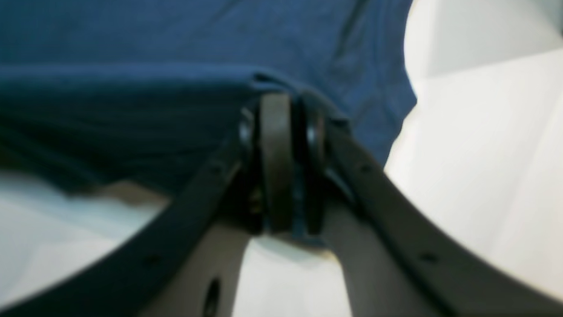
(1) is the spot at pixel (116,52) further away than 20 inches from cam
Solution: No
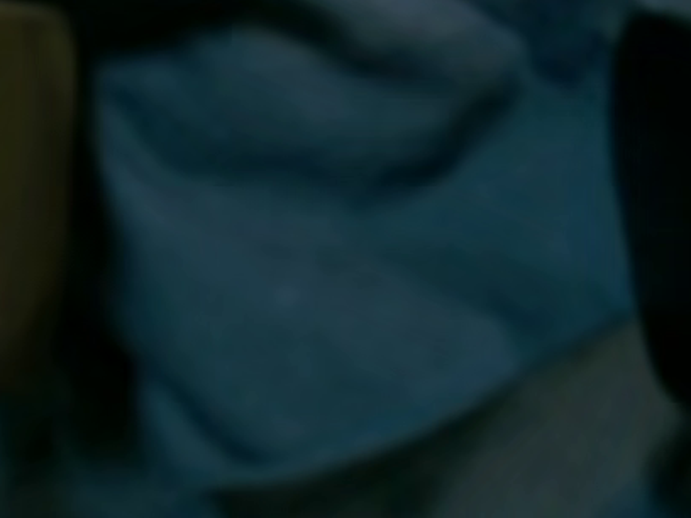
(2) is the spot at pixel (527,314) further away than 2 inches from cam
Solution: Yes
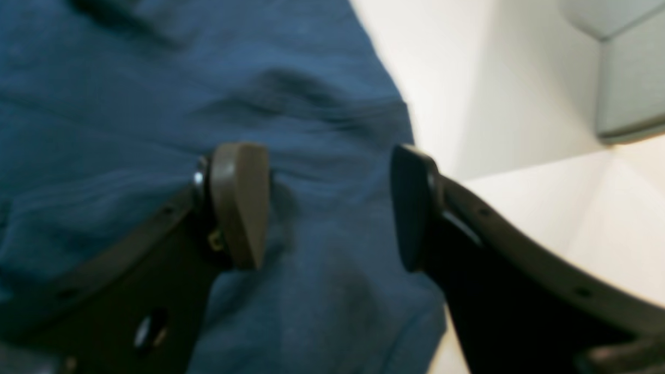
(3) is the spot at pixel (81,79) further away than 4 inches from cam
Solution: Yes
